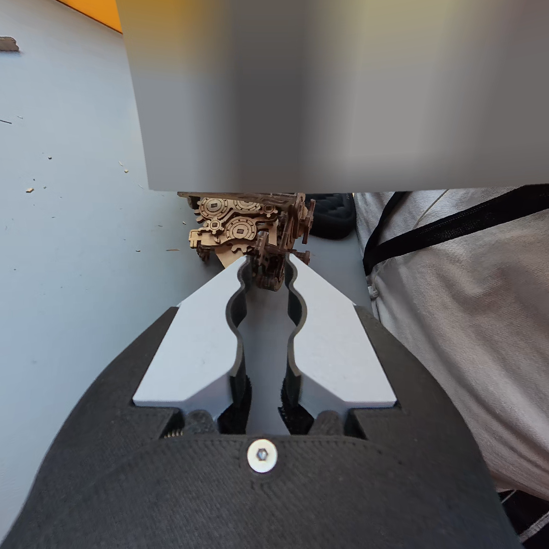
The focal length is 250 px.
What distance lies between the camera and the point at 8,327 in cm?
12.2

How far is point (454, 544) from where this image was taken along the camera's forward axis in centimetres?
3.9

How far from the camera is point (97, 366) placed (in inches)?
5.05

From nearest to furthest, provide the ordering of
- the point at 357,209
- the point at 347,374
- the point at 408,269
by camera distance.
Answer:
the point at 347,374 → the point at 408,269 → the point at 357,209

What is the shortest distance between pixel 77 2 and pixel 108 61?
97 millimetres

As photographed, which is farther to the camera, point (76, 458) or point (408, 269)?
point (408, 269)

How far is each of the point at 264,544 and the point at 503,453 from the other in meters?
0.190

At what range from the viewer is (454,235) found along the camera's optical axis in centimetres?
18.1

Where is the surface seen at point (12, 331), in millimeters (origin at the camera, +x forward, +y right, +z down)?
(122, -129, 28)

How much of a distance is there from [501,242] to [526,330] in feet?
0.177

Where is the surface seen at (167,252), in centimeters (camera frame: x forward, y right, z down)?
(17.9, -7.6, -1.6)

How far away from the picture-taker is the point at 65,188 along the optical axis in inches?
6.81

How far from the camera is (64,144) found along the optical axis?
0.192 meters

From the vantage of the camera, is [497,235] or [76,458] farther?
[497,235]

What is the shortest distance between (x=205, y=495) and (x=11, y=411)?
12.2 cm

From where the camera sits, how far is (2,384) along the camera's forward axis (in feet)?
0.363

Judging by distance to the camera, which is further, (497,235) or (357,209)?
(357,209)

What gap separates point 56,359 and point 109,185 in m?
0.128

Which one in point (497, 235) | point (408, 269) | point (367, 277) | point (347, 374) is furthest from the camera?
point (367, 277)

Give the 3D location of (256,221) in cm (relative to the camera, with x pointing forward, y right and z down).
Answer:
(15.3, -1.1, -3.2)

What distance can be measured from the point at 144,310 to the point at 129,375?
9.2 centimetres

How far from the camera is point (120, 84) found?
0.844ft

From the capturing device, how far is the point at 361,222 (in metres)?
0.283
